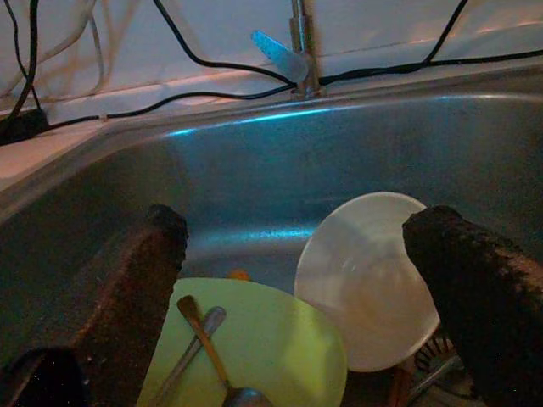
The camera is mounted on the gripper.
Input: Q: distance between the spot at (74, 186) and the white bowl at pixel (366, 279), in centimeters? Answer in JSON.
Output: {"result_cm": 29.9}
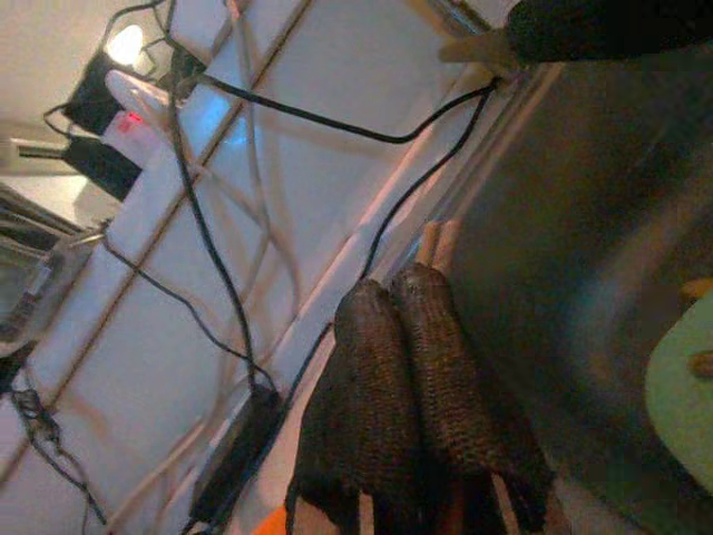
Input: Q: distance between the spot at (176, 213) and the spot at (242, 405), in centimeters? Answer in JSON.
Output: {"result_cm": 21.0}
